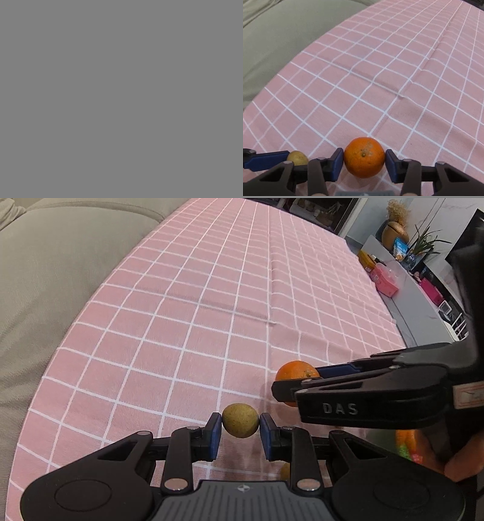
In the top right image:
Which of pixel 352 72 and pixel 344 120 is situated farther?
pixel 352 72

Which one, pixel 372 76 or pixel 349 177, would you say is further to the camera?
pixel 372 76

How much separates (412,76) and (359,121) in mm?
119

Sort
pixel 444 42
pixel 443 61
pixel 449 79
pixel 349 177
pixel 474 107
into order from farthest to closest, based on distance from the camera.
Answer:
pixel 444 42 → pixel 443 61 → pixel 449 79 → pixel 474 107 → pixel 349 177

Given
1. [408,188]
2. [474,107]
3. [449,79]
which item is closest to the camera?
[408,188]

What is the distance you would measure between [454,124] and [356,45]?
0.774 feet

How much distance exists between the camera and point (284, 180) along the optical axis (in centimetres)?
6.4

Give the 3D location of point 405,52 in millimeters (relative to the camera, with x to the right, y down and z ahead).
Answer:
(81, -90, 289)

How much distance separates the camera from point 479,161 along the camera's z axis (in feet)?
0.527

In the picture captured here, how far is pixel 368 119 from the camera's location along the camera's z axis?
0.212m

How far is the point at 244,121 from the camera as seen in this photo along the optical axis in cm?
22.8

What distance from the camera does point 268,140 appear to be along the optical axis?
204mm

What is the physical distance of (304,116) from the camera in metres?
0.223

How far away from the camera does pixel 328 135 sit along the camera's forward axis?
20.3 centimetres

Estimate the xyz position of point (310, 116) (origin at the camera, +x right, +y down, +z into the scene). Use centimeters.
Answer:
(-7.9, 2.7, 22.2)

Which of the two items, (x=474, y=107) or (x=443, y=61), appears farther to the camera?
(x=443, y=61)

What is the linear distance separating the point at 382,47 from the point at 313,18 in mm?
286

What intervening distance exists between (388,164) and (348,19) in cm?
39.0

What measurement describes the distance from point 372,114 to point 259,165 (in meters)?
0.159

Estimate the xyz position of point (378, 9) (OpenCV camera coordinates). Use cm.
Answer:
(4.6, -27.2, 42.0)

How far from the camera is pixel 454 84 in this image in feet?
0.781

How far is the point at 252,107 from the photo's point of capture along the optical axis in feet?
0.807

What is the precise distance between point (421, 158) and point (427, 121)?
0.053 metres
